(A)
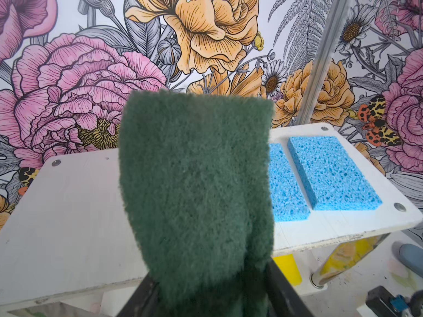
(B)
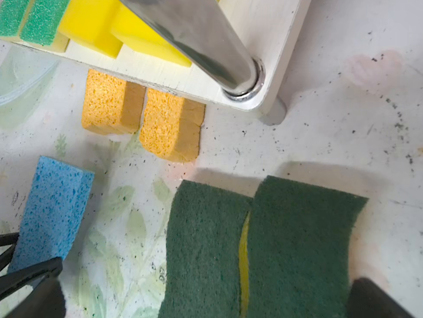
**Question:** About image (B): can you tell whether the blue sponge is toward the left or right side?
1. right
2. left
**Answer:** 2. left

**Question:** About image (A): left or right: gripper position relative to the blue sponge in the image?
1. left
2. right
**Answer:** 1. left

